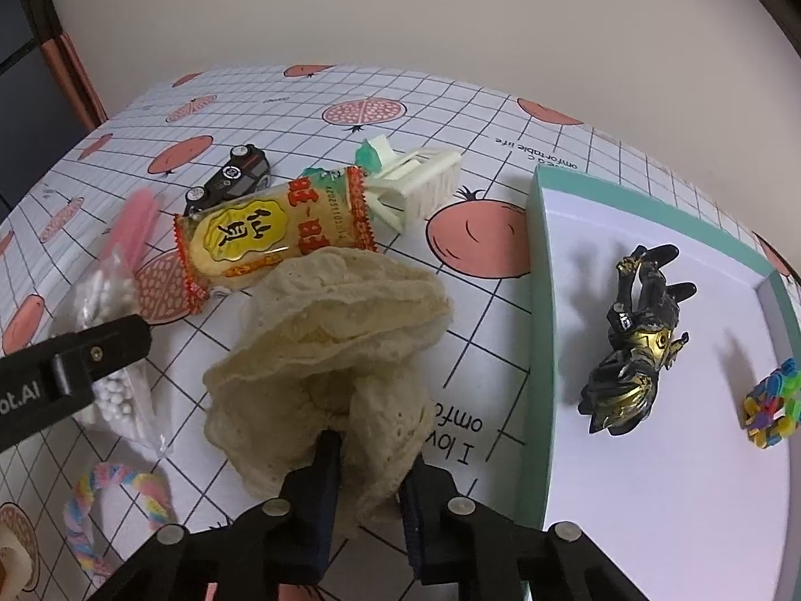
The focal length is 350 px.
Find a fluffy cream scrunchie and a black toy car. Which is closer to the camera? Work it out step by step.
Fluffy cream scrunchie: pixel (336, 324), depth ≈ 10.2 cm
Black toy car: pixel (244, 174), depth ≈ 18.3 cm
Comparison: 10.2 < 18.3
Answer: fluffy cream scrunchie
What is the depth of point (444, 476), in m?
0.094
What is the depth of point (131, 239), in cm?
18.1
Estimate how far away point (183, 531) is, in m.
0.065
